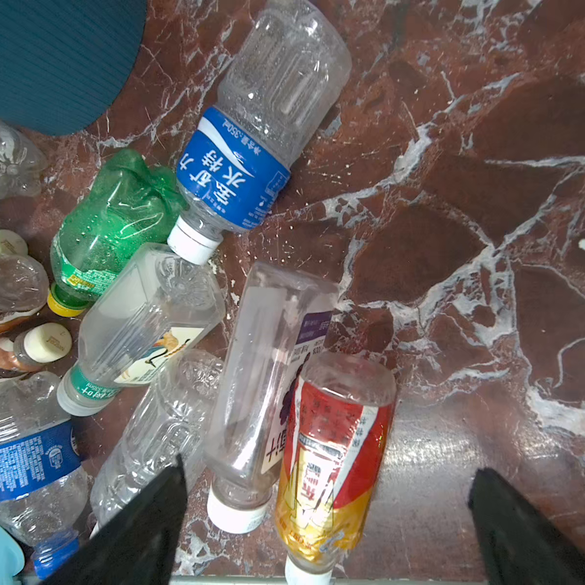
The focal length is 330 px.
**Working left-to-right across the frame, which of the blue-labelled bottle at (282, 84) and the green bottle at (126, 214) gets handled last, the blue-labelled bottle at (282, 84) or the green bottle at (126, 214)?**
the blue-labelled bottle

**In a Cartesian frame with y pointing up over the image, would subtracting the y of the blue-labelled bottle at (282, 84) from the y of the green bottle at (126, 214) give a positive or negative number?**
negative

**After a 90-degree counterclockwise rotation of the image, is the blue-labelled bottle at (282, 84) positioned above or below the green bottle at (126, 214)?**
above

